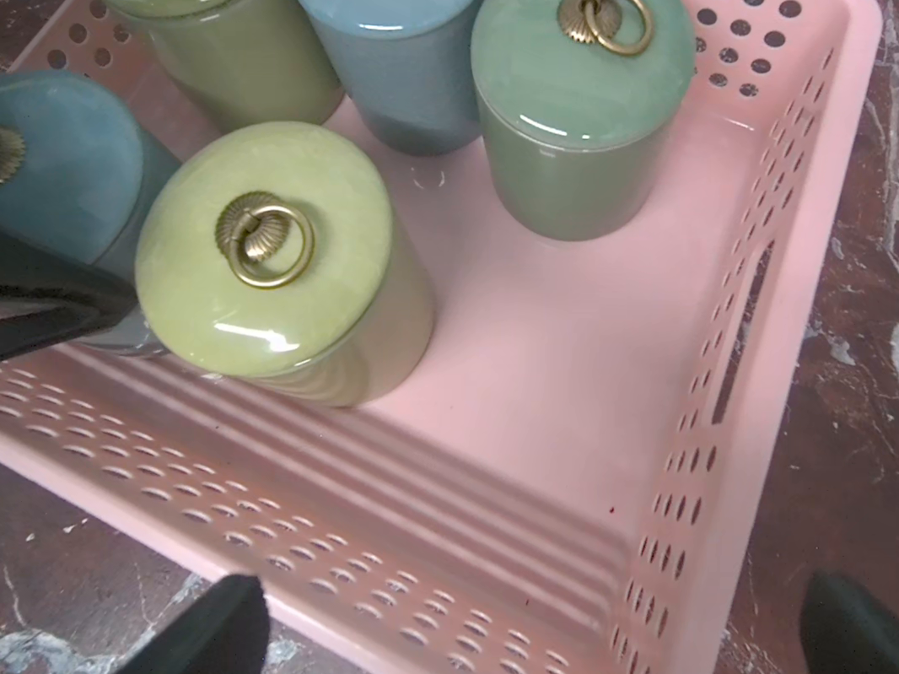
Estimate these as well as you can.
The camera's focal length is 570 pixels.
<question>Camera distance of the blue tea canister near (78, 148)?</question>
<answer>18.2 cm</answer>
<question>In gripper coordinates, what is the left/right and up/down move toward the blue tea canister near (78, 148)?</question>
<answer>left 14.6 cm and up 4.1 cm</answer>
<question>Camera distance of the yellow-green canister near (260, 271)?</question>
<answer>16.3 cm</answer>
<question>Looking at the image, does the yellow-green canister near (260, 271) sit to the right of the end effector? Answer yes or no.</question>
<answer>no</answer>
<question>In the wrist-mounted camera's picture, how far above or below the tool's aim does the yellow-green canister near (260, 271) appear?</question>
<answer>up 1.7 cm</answer>
